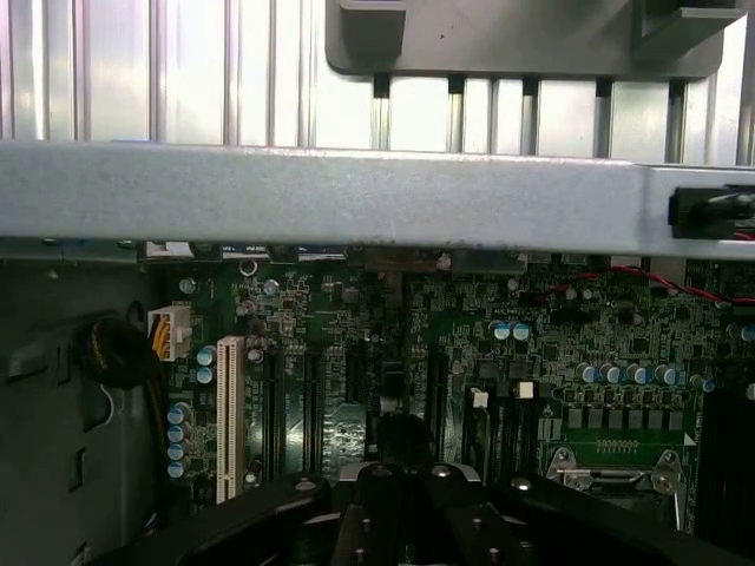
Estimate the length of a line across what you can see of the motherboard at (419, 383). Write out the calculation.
Actual size ≈ 27.5 cm
Edges: (168, 373), (705, 396)
Size in the image = √((705 − 168)² + (396 − 373)²) = 537 px
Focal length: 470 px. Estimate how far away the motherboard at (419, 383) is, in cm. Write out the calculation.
Depth = focal length × actual size ÷ size in the image = 470 × 27.5 ÷ 537 = 24.1 cm
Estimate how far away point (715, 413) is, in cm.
23.6
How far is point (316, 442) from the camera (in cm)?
23.5
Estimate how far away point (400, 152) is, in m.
0.081
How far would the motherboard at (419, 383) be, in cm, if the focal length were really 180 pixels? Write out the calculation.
Depth = focal length × actual size ÷ size in the image = 180 × 27.5 ÷ 537 = 9.2 cm
